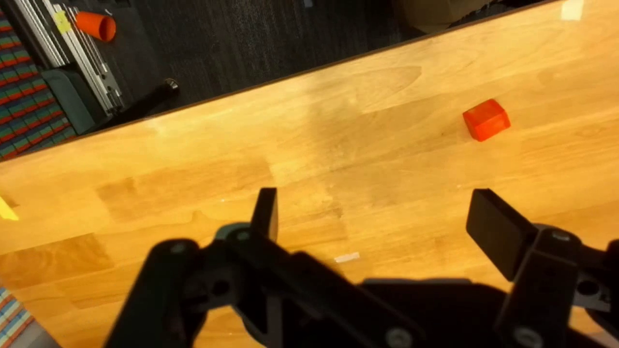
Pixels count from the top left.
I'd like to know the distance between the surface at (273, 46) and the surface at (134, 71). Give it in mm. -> ~502 millimetres
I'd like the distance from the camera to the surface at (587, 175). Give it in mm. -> ~521 millimetres
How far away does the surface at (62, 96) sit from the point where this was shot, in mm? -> ~1104 millimetres
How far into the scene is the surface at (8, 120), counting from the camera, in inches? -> ~37.7 inches
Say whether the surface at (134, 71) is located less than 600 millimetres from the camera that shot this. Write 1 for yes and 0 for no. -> 0
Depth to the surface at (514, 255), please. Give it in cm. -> ~12.8 centimetres
